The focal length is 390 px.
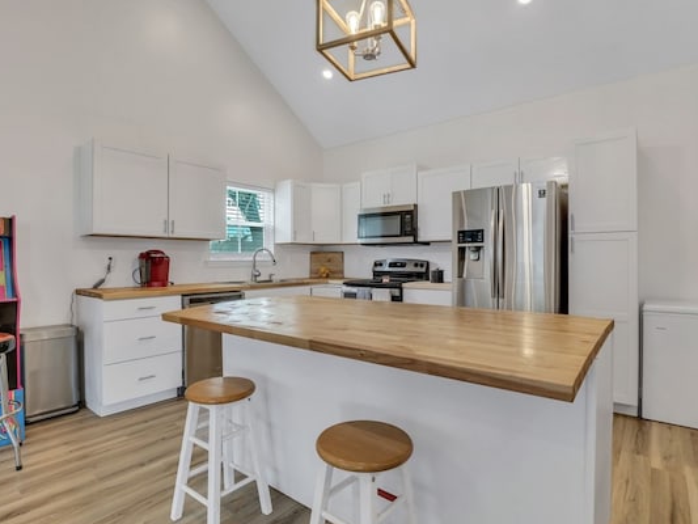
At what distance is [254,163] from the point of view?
180 inches

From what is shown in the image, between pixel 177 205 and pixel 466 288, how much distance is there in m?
2.68

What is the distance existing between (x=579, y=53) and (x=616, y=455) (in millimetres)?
3080

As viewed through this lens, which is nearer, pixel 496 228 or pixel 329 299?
pixel 329 299

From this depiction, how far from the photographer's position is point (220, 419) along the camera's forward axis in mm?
1652

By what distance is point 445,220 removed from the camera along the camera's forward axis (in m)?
4.02

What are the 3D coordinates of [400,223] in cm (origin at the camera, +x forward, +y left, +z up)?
(423, -55, 41)

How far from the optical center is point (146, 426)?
272 centimetres

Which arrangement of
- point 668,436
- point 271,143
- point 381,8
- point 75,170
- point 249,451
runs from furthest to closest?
1. point 271,143
2. point 75,170
3. point 668,436
4. point 249,451
5. point 381,8

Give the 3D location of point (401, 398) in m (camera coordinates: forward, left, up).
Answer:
(1.47, -0.20, -0.52)

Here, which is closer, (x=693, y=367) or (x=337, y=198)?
(x=693, y=367)

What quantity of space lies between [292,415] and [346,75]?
164cm

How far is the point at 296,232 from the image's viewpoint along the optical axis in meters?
4.67

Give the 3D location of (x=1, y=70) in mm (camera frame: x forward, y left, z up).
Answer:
(2835, 2521, 1392)

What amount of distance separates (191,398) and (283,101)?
421cm

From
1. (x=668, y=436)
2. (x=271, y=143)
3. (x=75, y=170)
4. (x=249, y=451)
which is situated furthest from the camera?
(x=271, y=143)

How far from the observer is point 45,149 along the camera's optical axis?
3.04 metres

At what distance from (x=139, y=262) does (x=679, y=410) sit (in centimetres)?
446

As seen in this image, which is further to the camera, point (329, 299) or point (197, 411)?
point (329, 299)

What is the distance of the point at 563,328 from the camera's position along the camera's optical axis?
1423mm

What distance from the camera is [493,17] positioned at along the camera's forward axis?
3311 millimetres

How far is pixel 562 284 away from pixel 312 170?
3.41 m

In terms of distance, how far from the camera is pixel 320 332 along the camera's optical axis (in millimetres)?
1360
